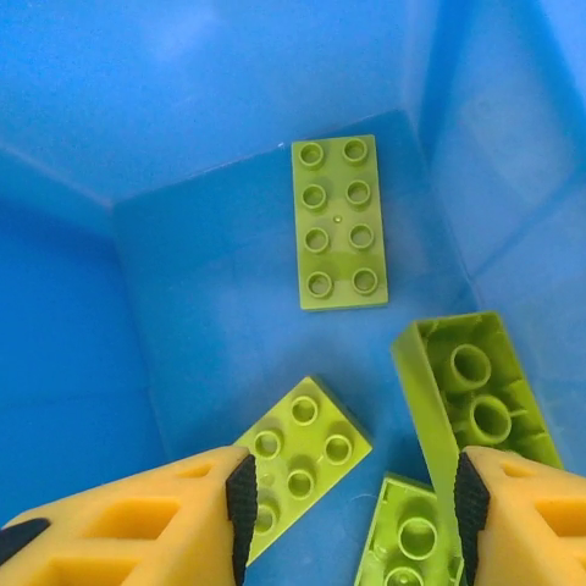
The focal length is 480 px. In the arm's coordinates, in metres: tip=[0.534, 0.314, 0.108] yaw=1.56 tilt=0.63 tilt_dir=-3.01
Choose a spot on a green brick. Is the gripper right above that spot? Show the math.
Green brick: pixel (407, 549)
Spot straight below the gripper: (378, 424)
Gap right in the picture: about 0.009 m
Gap up in the picture: about -0.038 m
Picture right, in the arm's axes = (cos(yaw), sin(yaw)) = (cos(1.56), sin(1.56)) = (0.011, 1.000)
Picture up, in the arm's axes = (-sin(yaw), cos(yaw)) = (-1.000, 0.011)
Move = gap right * picture right + gap up * picture up = 0.009 * (0.011, 1.000) + (-0.038) * (-1.000, 0.011) = (0.038, 0.009) m
New position = tip + move = (0.534, 0.314) + (0.038, 0.009) = (0.572, 0.323) m
Length of the move = sqrt(0.038^2 + 0.009^2) = 0.039 m
Lined up (within 0.02 m)? 0.039 >= 0.02, so no
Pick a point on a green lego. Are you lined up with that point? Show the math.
Green lego: pixel (342, 269)
Spot straight below the gripper: (378, 424)
Gap right in the picture: about -0.012 m
Gap up in the picture: about 0.055 m
Picture right, in the arm's axes = (cos(yaw), sin(yaw)) = (cos(1.56), sin(1.56)) = (0.011, 1.000)
Picture up, in the arm's axes = (-sin(yaw), cos(yaw)) = (-1.000, 0.011)
Move = gap right * picture right + gap up * picture up = -0.012 * (0.011, 1.000) + 0.055 * (-1.000, 0.011) = (-0.055, -0.011) m
New position = tip + move = (0.534, 0.314) + (-0.055, -0.011) = (0.479, 0.303) m
Length of the move = sqrt((-0.055)^2 + (-0.011)^2) = 0.056 m
Lined up (within 0.02 m)? 0.056 >= 0.02, so no
